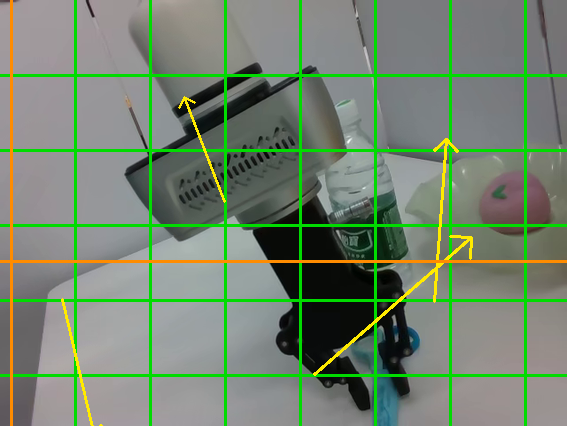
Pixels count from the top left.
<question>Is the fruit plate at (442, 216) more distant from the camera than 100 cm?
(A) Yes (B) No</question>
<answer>B</answer>
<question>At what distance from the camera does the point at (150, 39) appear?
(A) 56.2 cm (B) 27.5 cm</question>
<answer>B</answer>
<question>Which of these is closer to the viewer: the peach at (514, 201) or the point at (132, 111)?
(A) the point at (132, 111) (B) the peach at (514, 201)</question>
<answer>B</answer>
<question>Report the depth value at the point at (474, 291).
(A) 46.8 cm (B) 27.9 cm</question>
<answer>A</answer>
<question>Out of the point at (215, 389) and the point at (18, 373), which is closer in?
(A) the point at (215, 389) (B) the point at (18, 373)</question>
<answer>A</answer>
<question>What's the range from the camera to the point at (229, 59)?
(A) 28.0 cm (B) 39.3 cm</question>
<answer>A</answer>
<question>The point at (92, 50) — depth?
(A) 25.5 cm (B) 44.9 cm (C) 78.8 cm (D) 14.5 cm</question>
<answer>C</answer>
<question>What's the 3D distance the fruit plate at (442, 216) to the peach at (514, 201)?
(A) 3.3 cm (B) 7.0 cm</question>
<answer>B</answer>
